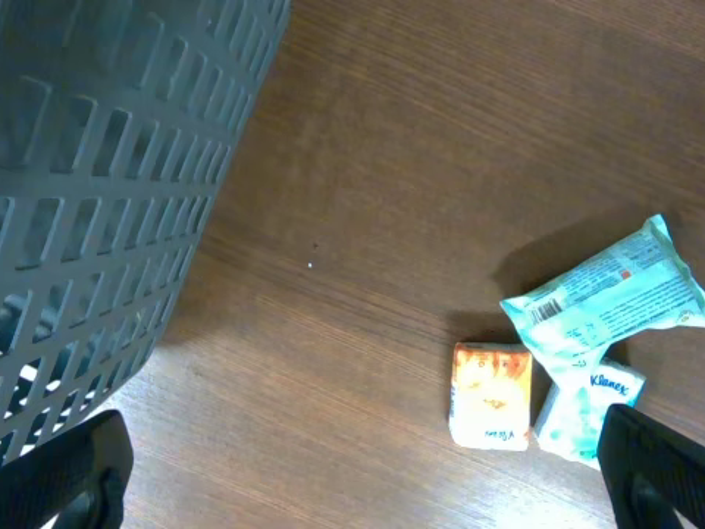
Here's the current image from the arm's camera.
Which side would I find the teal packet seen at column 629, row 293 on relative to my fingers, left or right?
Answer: For alignment with the teal packet seen at column 629, row 293, the direction of travel is right.
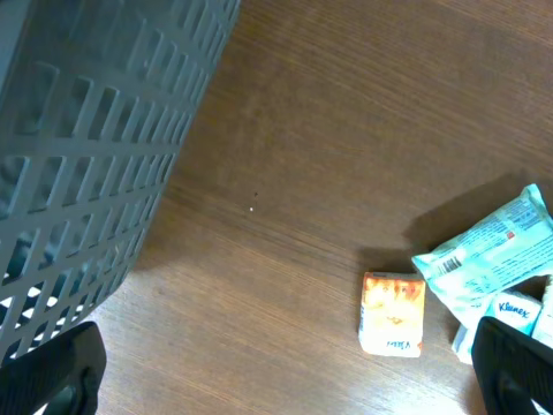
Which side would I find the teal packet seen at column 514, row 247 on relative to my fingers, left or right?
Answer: For alignment with the teal packet seen at column 514, row 247, the direction of travel is right.
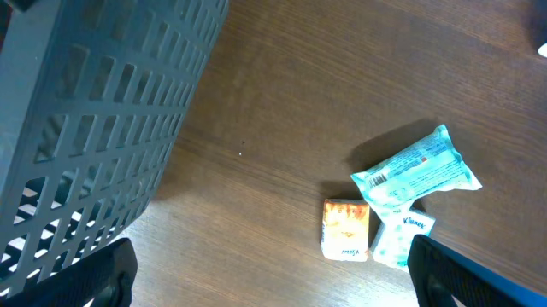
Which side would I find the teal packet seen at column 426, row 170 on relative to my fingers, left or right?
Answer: For alignment with the teal packet seen at column 426, row 170, the direction of travel is right.
